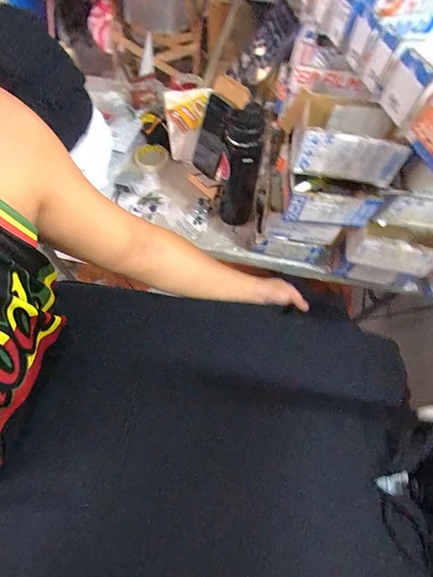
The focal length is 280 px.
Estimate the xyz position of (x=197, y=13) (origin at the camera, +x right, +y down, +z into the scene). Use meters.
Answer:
(-0.136, -1.941, 2.009)

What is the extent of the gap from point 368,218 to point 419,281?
0.25 metres

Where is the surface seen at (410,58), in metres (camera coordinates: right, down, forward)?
(0.255, -0.303, 0.376)

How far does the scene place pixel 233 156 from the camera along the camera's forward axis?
0.61 meters

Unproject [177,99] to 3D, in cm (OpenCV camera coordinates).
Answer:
(-10.2, -49.2, 74.2)

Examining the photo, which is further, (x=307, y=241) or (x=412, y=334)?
(x=412, y=334)

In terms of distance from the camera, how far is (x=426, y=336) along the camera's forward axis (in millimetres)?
720

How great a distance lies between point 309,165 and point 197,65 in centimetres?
239.3

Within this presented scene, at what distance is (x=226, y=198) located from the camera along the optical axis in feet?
2.46

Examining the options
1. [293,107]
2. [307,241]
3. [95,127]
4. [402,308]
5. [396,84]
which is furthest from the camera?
[95,127]

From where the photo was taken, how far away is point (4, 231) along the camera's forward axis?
0.742 feet

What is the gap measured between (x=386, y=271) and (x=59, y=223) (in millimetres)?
608

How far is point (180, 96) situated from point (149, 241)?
56.1 centimetres

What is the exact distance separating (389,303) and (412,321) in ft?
0.23

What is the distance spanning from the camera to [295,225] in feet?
1.89

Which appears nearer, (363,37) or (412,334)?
(363,37)

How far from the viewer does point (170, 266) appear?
44.9 cm

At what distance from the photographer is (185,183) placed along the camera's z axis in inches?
31.76

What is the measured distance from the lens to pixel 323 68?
468 mm

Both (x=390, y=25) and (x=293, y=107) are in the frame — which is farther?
(x=293, y=107)

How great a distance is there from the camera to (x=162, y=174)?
829 mm

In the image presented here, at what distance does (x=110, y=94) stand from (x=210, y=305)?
0.94 m

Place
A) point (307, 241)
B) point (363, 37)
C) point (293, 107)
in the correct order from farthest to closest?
point (307, 241), point (293, 107), point (363, 37)
